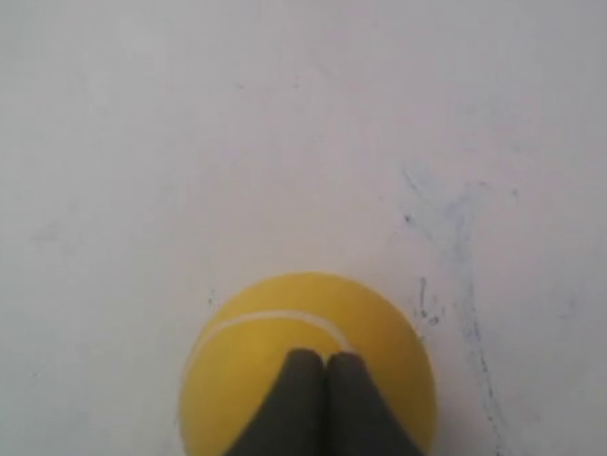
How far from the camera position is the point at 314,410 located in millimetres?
94

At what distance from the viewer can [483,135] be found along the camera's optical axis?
0.622ft

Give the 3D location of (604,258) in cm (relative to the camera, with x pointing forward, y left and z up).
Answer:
(18.4, -8.4, -0.8)

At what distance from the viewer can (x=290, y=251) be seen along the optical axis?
0.620 feet

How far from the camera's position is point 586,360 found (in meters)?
0.18

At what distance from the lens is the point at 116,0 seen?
198 millimetres

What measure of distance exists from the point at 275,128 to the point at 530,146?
0.07 metres

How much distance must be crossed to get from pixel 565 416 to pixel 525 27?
0.362ft

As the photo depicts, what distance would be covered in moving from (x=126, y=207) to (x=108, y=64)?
42mm

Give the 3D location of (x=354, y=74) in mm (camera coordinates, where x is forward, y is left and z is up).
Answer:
(193, -15, 45)

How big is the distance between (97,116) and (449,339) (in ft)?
0.39

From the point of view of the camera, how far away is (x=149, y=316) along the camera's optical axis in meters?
0.19

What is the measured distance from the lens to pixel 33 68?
0.648 ft

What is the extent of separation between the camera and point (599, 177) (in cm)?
18.7

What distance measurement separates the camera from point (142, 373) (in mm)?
188

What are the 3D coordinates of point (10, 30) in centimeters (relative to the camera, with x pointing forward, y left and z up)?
(19.9, 8.6, 5.8)

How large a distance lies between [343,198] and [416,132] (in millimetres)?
28

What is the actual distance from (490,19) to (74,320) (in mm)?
147
